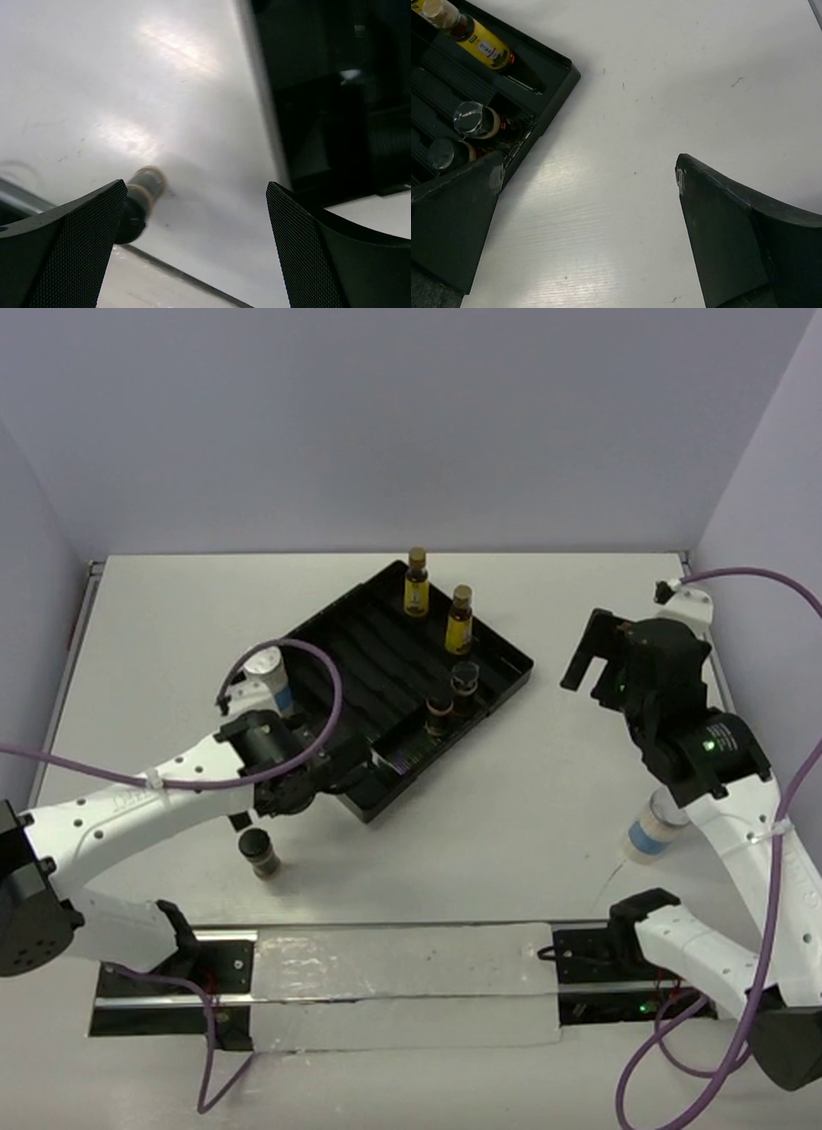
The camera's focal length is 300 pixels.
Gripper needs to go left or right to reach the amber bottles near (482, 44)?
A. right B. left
B

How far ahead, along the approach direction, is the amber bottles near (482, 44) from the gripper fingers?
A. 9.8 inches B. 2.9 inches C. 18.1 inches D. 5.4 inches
A

